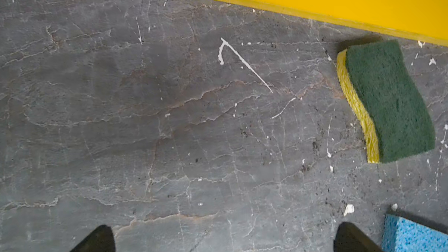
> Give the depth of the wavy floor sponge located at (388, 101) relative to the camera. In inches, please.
The wavy floor sponge located at (388, 101) sits about 9.7 in away.
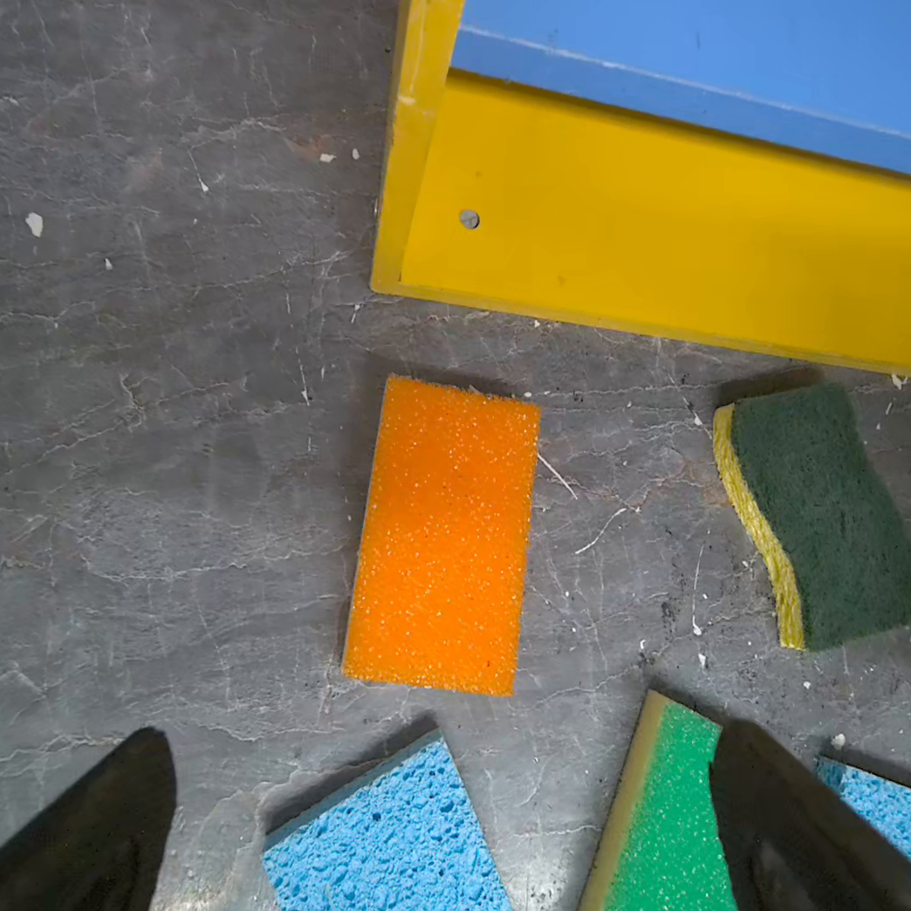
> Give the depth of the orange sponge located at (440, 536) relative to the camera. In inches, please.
The orange sponge located at (440, 536) sits about 9.4 in away.
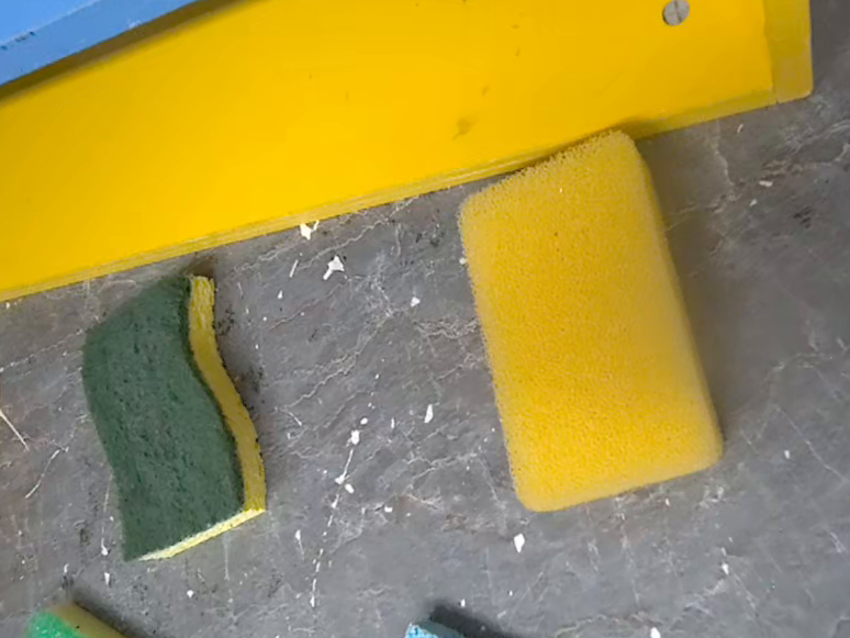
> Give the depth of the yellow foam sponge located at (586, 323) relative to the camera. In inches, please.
The yellow foam sponge located at (586, 323) sits about 10.1 in away.
